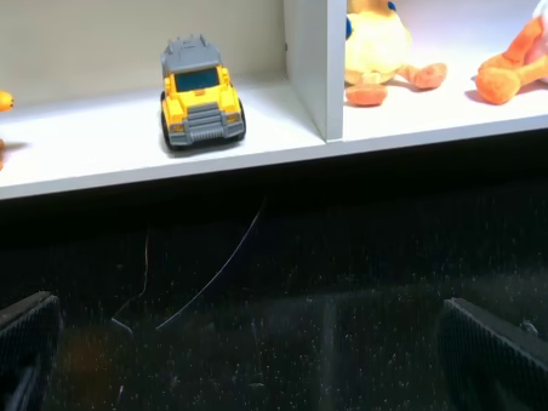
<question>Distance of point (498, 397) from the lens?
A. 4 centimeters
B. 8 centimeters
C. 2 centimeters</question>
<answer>B</answer>
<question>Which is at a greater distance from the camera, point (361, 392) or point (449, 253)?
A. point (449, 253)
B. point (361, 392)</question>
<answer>A</answer>
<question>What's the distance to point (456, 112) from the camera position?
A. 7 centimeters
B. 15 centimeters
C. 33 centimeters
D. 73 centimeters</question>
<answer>C</answer>
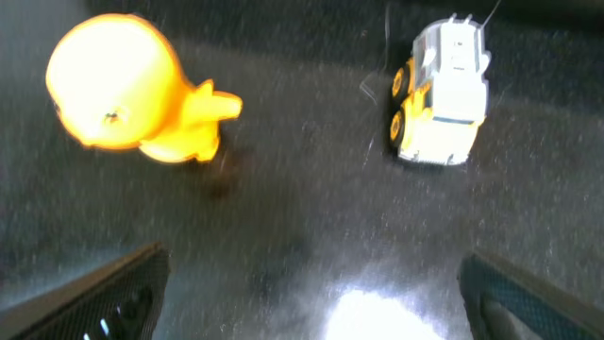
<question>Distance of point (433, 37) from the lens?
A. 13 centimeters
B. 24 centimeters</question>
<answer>B</answer>
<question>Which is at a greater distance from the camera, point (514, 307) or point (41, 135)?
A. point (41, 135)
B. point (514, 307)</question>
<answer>A</answer>
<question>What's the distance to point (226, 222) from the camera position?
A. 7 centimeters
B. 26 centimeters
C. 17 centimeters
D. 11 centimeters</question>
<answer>B</answer>
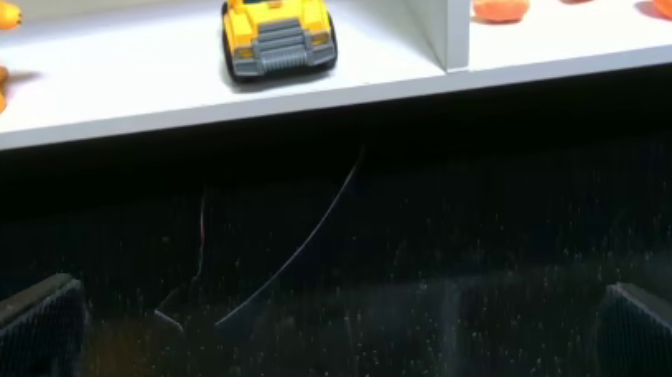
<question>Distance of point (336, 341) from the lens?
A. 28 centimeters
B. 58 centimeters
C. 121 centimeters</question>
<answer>A</answer>
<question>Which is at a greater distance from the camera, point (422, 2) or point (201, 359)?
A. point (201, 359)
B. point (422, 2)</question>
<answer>B</answer>
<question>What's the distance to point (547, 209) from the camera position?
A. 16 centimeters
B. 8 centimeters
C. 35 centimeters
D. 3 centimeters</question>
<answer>C</answer>
